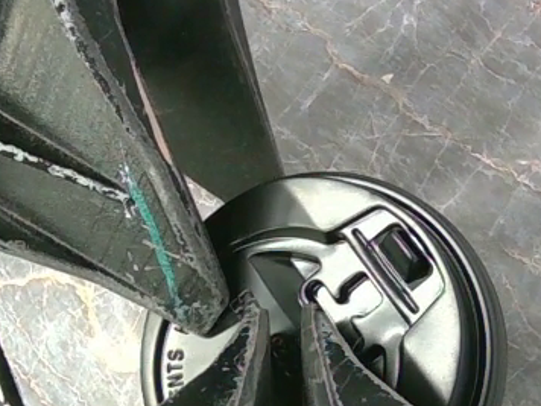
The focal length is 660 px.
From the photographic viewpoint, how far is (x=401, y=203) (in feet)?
0.516

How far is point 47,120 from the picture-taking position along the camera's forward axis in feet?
0.457

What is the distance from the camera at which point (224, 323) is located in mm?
156

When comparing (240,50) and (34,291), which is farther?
(34,291)

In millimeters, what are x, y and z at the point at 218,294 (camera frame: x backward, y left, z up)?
(-149, 12, -21)

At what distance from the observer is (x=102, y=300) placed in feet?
0.961

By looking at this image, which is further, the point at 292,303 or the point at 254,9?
the point at 254,9

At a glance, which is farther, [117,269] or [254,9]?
[254,9]

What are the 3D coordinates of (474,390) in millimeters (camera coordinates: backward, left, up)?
(-138, -44, -40)

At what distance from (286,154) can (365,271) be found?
0.139 m

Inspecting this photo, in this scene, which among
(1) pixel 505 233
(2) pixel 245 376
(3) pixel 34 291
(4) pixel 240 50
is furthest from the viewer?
(3) pixel 34 291

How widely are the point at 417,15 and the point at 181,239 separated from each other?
0.183m

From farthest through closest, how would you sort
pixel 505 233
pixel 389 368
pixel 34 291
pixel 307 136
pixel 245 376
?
pixel 34 291 > pixel 307 136 > pixel 505 233 > pixel 389 368 > pixel 245 376

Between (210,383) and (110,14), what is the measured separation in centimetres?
7.3

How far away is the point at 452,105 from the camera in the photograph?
0.264 m

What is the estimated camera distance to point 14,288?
0.313 m

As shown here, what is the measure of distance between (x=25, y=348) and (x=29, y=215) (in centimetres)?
17.3

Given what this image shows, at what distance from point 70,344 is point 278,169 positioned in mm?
145

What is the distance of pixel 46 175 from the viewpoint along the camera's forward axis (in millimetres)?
144

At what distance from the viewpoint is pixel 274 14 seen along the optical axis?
12.22 inches

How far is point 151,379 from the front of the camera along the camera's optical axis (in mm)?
166

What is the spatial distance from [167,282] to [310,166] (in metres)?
0.139

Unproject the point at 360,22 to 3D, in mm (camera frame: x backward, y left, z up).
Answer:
(-292, -40, 78)
